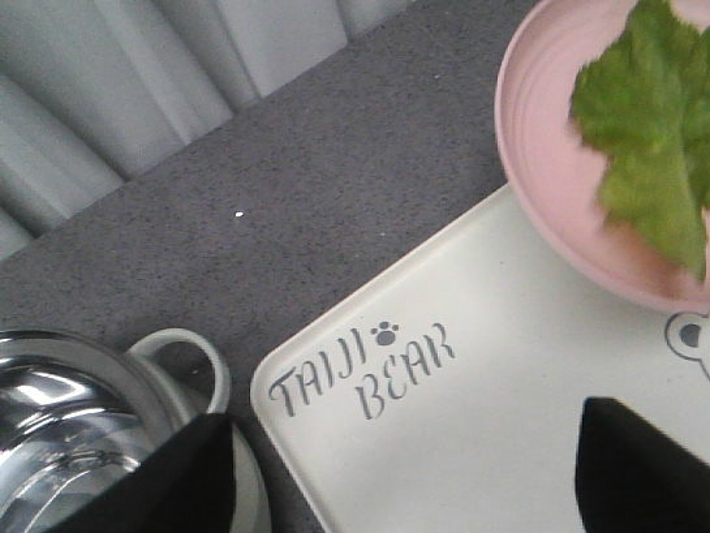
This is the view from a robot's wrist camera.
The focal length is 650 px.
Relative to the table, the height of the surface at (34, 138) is nine centimetres.
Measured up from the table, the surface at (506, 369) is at zero centimetres.
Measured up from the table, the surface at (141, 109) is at five centimetres.
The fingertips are thirty-one centimetres off the table.
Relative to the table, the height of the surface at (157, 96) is six centimetres.
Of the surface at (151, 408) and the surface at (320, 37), the surface at (151, 408) is higher.
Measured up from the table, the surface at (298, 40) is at four centimetres.
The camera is forty-three centimetres above the table.
